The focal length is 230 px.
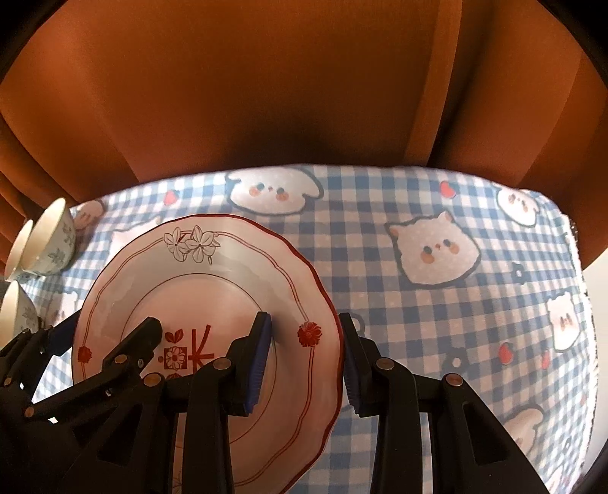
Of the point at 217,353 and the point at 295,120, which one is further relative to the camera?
the point at 295,120

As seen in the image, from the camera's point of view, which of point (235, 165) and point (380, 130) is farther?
point (235, 165)

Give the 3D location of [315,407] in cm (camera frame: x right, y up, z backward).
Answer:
(0.6, -6.1, -8.3)

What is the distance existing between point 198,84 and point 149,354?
0.772 feet

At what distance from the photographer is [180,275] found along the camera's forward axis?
0.14 meters

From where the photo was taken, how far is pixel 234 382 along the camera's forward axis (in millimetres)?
68

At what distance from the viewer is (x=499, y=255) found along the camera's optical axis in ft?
0.64

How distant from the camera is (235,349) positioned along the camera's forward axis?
86 mm

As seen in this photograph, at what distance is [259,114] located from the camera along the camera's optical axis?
205 millimetres

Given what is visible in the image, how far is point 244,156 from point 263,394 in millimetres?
252

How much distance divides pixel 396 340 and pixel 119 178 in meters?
0.41

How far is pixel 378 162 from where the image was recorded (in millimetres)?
249

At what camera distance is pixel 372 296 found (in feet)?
0.61

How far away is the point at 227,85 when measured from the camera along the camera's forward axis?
172 mm

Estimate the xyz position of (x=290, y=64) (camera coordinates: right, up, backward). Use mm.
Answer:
(-10, 174, -154)

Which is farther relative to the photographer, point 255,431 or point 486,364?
point 486,364

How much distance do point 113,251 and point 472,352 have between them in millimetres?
405
